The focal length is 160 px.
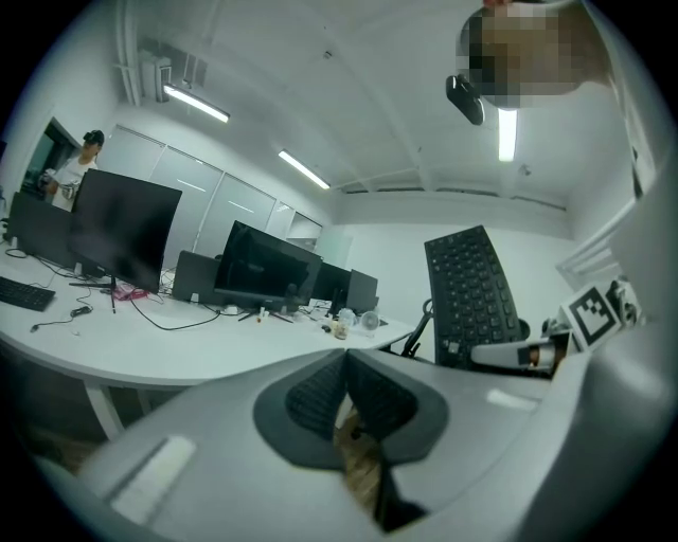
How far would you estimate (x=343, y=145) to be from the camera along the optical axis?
2.644 meters

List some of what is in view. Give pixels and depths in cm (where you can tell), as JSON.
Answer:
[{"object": "keyboard", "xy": [470, 292], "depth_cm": 21.6}, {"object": "person", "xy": [73, 170]}]

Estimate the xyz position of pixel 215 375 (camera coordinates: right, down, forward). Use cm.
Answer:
(-34.2, 28.2, 31.5)

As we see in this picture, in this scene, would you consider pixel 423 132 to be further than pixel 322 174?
No

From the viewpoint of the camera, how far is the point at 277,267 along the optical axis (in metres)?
0.877

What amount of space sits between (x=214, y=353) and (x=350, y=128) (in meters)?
3.342

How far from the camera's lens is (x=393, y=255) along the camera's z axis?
321.0cm

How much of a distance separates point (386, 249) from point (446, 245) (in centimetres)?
315.7

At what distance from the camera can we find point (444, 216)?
2.843 metres

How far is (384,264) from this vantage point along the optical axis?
3.272 meters

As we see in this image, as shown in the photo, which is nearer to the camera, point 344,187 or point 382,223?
point 382,223

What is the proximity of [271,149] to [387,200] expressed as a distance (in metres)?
2.947

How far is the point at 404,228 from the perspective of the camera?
3243mm

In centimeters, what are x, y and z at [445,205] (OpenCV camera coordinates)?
(216.0, -136.9, 287.5)

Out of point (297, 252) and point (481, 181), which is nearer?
point (297, 252)

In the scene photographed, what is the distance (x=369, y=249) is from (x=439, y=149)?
2.402 meters

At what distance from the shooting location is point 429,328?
2412 mm

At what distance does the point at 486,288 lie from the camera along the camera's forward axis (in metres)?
0.201
